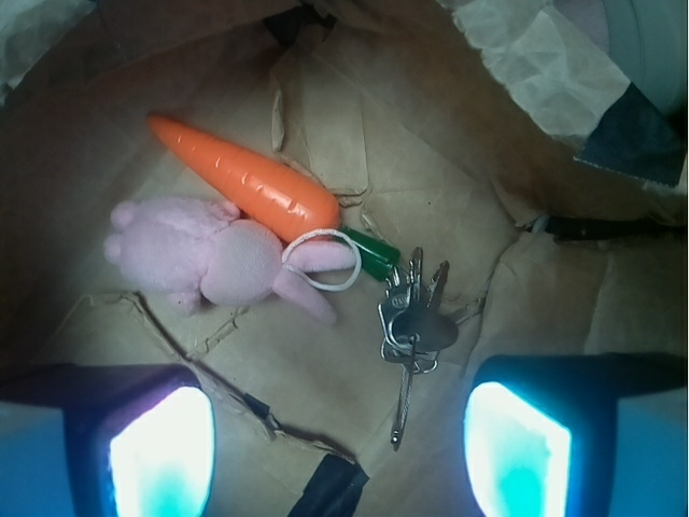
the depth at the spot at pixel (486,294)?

Approximately 179 millimeters.

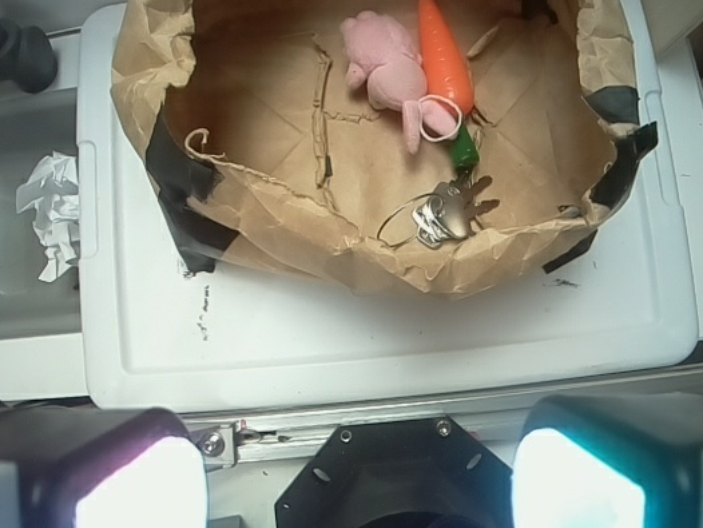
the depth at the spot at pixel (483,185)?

Approximately 294 millimeters.

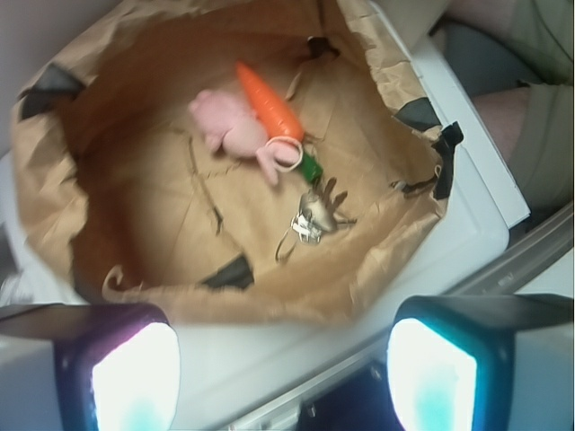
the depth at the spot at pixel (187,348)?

Approximately 242 millimeters.

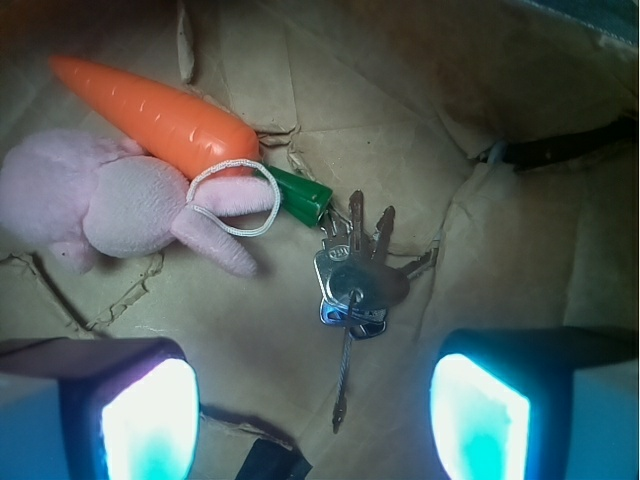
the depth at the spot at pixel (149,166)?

Approximately 109 millimeters.

